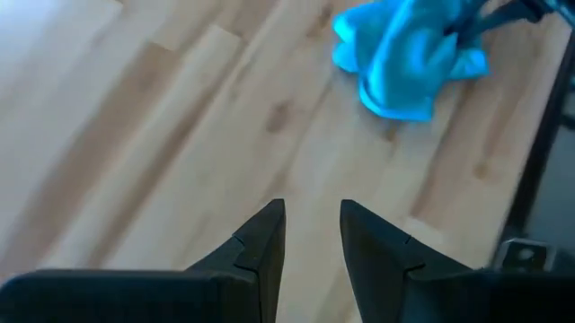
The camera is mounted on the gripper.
Q1. Could you estimate how far the spot at (375, 21) is from the camera, in cm? A rough figure will do.
A1. 28

Q2. Give the depth of the spot at (36, 104) relative to the camera. I need it in cm. A rough figure will do.
A2. 26

Q3. Now find how far the spot at (375, 21) is from the spot at (36, 104). I need it in cm. A rough figure will do.
A3. 33

Q4. Quick one: depth of the spot at (238, 79), in cm? A rough figure will do.
A4. 29

Q5. What's the camera depth reading for the spot at (157, 88), in cm? A rough figure will do.
A5. 28

Q6. Could you estimate how far the spot at (193, 56) is from the camera, in cm? A rough figure will do.
A6. 29

